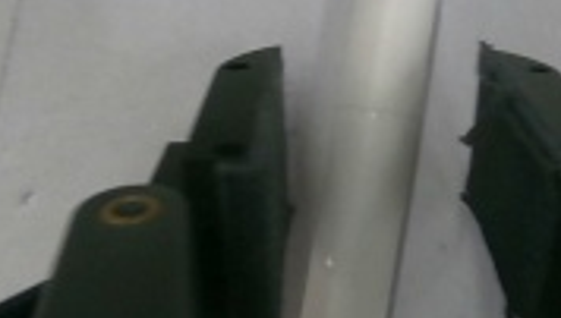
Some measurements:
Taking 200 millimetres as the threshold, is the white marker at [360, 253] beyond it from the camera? no
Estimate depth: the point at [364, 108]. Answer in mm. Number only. 102
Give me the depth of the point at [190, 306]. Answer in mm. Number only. 61
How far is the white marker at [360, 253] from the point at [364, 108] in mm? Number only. 22
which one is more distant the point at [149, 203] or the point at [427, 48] point at [427, 48]
